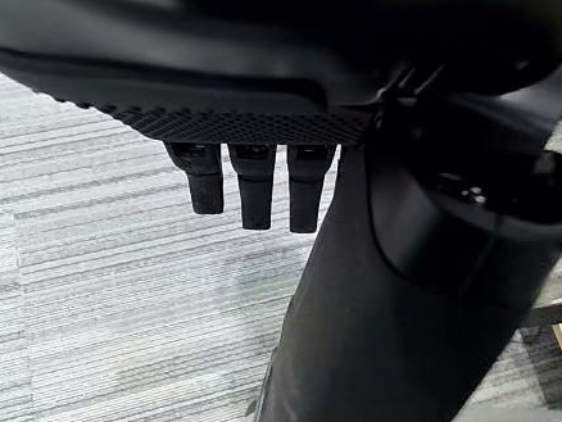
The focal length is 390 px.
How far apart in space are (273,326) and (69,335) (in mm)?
266

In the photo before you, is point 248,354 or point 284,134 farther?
point 248,354

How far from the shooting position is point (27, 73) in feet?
0.197

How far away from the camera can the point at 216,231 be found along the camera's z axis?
560 mm

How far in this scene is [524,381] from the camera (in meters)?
0.537

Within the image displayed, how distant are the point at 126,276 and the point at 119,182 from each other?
13.5cm

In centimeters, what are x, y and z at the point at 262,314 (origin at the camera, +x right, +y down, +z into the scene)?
(-2.5, 14.3, 53.7)

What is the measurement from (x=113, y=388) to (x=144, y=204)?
243 millimetres

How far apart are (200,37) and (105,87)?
19 millimetres

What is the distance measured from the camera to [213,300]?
0.538m

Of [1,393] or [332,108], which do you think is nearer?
[332,108]

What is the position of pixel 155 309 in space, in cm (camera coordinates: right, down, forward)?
(-16.8, 13.3, 53.1)

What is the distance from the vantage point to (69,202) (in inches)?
21.93

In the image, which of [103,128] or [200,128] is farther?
[103,128]

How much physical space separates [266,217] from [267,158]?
6.0cm

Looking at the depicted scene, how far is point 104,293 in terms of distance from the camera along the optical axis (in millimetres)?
533

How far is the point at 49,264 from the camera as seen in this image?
0.536 metres

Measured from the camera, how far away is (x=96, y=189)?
56.5cm

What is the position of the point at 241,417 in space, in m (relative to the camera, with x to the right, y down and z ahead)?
(-0.050, 0.266, 0.506)

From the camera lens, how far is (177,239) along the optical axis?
55.5 centimetres
